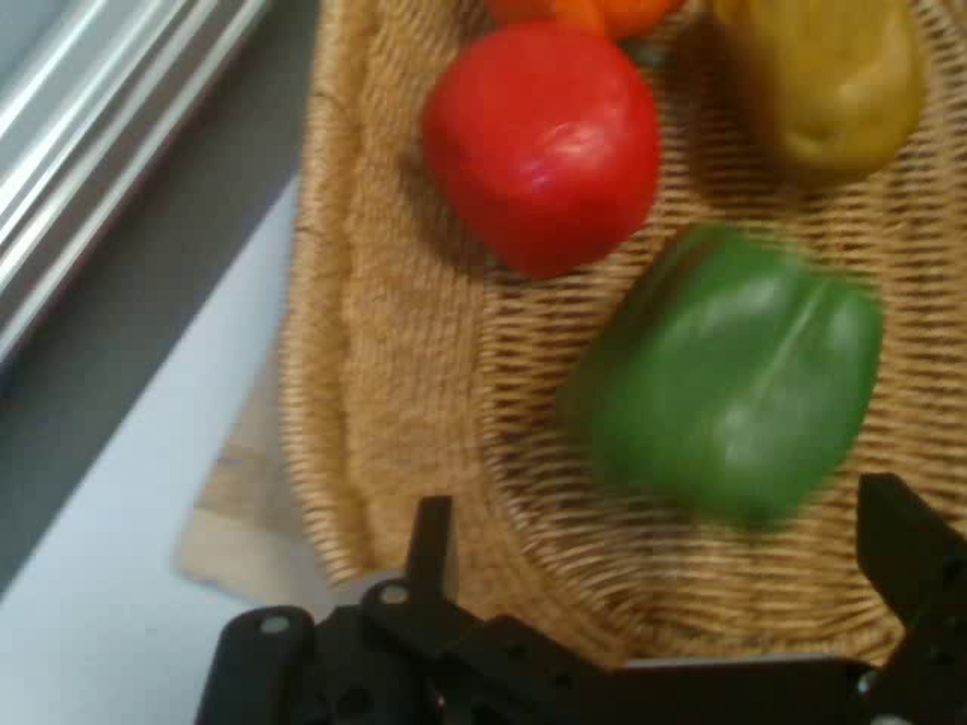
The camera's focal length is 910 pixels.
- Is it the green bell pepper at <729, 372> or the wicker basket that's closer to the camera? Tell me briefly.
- The green bell pepper.
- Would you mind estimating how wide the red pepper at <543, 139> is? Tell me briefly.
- 6.8 cm wide.
